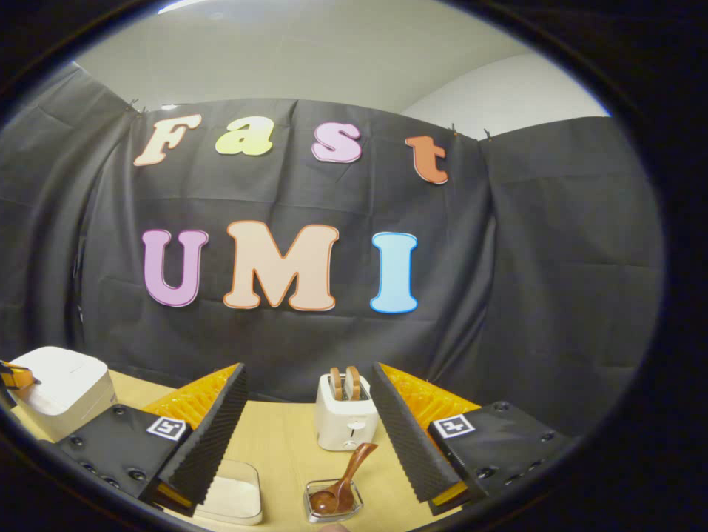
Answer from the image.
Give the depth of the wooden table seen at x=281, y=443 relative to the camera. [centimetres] 38.9 centimetres
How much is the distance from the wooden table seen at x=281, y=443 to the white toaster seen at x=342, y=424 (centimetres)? 18.3 centimetres
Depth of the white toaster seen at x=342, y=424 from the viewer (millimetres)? 374 millimetres
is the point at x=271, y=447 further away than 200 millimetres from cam yes
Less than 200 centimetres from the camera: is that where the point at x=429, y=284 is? yes
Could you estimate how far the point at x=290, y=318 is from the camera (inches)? 28.5 inches
